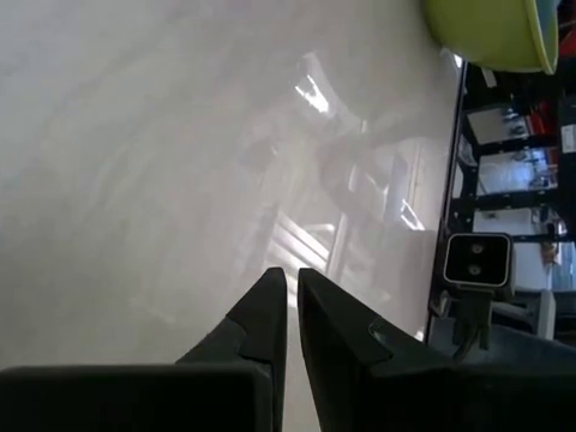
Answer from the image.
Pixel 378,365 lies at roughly 5.8 cm from the camera.
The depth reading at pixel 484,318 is 28.3 cm.
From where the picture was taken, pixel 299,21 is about 21.0 cm away.
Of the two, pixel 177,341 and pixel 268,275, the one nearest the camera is pixel 268,275.
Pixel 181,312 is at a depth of 13.1 cm.
